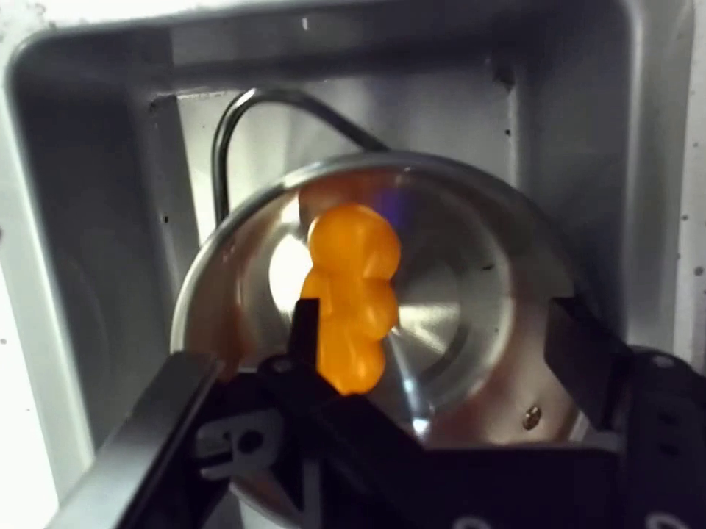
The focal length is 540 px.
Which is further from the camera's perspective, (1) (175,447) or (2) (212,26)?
(2) (212,26)

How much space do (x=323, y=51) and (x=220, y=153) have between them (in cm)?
5.5

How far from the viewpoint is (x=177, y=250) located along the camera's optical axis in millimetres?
214

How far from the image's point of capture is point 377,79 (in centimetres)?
20.2

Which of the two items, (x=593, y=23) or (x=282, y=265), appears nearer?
(x=593, y=23)

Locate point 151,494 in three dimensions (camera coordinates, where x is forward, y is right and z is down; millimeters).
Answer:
(82, -31, 35)

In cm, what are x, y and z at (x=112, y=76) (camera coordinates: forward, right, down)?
(16.8, -7.5, -5.9)

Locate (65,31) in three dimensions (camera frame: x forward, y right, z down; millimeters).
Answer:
(135, -72, -59)

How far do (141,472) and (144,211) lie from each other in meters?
0.14

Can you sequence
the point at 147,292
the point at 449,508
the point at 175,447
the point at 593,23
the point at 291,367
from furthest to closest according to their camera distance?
the point at 147,292 > the point at 593,23 > the point at 291,367 > the point at 175,447 > the point at 449,508

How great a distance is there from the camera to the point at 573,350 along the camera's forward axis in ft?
0.49

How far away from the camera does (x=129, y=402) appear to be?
0.596 ft

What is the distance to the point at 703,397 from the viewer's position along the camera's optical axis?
11.6 cm

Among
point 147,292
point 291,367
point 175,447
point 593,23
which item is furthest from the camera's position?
point 147,292

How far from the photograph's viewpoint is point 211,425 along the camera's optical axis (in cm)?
10.6

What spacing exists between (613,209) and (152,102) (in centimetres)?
16.0

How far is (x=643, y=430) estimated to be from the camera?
91mm

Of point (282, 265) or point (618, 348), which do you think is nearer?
point (618, 348)

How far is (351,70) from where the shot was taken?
20.0 cm

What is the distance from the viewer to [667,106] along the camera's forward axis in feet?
0.47

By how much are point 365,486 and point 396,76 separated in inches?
6.32

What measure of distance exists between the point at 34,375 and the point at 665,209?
184mm

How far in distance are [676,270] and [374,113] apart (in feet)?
0.38
